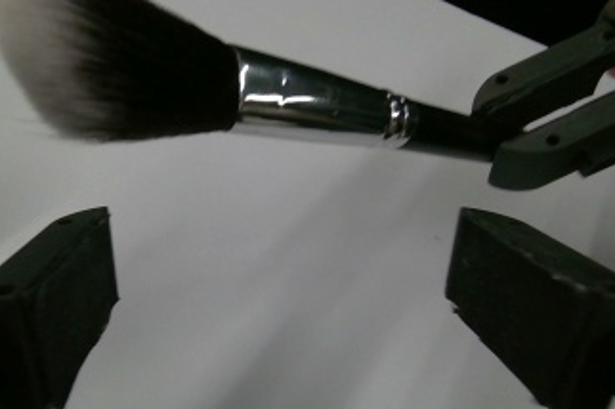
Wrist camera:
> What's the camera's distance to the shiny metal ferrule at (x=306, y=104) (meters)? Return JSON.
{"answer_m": 0.077}
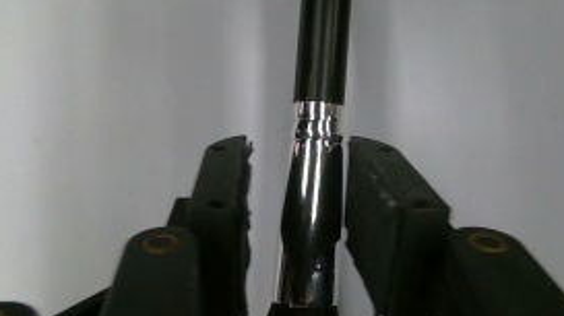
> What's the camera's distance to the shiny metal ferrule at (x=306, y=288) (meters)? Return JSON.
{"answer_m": 0.090}
